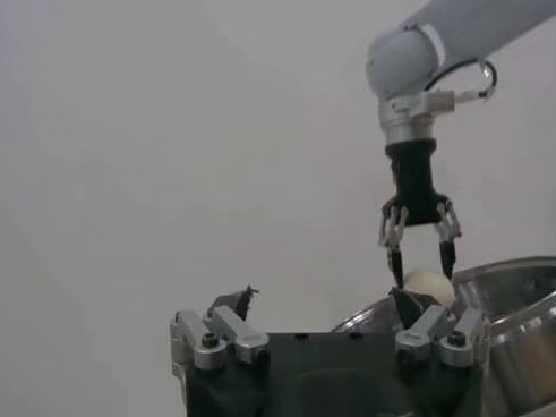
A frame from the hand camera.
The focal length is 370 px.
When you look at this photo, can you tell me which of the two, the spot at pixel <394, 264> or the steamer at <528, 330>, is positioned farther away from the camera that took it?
the spot at pixel <394, 264>
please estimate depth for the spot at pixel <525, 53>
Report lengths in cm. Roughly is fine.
88 centimeters
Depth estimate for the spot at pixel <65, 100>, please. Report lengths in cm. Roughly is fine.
71 centimeters
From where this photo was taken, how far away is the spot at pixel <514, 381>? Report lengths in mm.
277 millimeters
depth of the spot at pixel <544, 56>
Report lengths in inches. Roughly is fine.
35 inches
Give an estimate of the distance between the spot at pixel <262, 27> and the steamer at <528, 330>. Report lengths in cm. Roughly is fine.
73 centimeters
